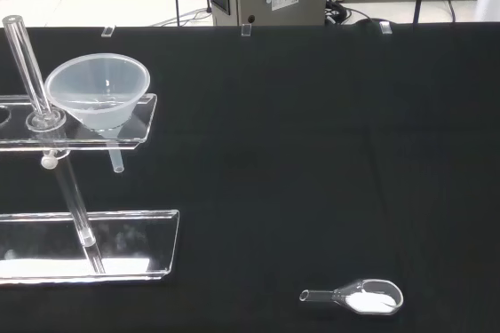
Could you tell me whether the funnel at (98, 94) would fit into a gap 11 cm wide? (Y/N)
Y

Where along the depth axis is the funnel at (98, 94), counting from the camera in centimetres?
52.0 cm

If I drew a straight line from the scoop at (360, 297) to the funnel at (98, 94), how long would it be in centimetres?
33.7 cm

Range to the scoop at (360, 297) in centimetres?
57.5 cm

